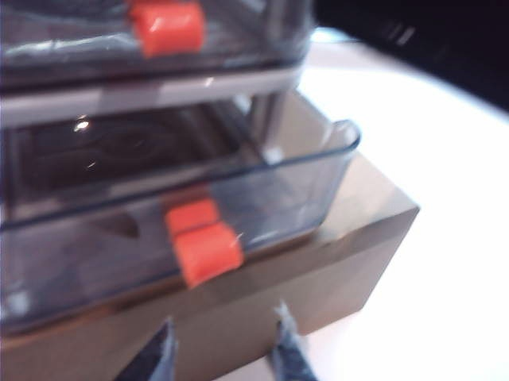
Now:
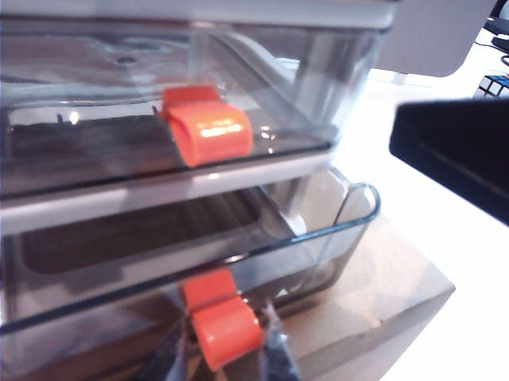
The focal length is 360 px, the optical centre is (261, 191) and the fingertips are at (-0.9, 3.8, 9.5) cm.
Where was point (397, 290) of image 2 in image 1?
[364, 208]
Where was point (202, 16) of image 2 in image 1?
out of view
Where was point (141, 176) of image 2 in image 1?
[112, 79]
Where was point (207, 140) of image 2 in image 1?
[160, 32]
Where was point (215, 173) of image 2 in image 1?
[180, 80]
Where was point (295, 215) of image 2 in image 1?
[272, 146]
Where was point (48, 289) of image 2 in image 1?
[42, 202]
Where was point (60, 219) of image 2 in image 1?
[44, 116]
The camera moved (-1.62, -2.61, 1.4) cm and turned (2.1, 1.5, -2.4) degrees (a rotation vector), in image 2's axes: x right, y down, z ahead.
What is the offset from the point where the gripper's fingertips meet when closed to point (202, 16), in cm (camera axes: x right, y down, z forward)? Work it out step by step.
In image 1: out of view, so can't triangulate
Depth ≈ 7.7 cm
Right of the camera = (x - centre x) × depth / focal length = (202 - 261) × 7.7 / 360 = -1.3 cm
Down from the camera = (y - centre y) × depth / focal length = (16 - 191) × 7.7 / 360 = -3.7 cm
From the fingertips = (right, down, depth) - fingertips = (-1.3, -3.7, 7.7) - (-0.9, 3.8, 9.5) = (-0.4, -7.5, -1.8) cm
Between the fingers? no
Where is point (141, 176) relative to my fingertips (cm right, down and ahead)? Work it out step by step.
In image 1: (112, 79)
Lens distortion: small
With the camera's turn undone = (112, 79) rotated by (-2.1, -1.5, 2.4) degrees = (107, 86)
Shift in y = 86 - 176 = -90 px
Pixels from centre = 86 - 191 = -105 px
Depth = (focal length × move down - pixels from centre × move ahead) / shift = (360 × (-2.61) - (-105) × 1.4) / (-90) = (-939.6 - (-147)) / (-90) = -792.6 / (-90) = 8.8 cm
Right of the camera = (x - centre x) × depth / focal length = (141 - 261) × 8.8 / 360 = -2.9 cm
Down from the camera = (y - centre y) × depth / focal length = (176 - 191) × 8.8 / 360 = -0.4 cm
From the fingertips = (right, down, depth) - fingertips = (-2.9, -0.4, 8.8) - (-0.9, 3.8, 9.5) = (-2.0, -4.2, -0.7) cm
Between the fingers? no
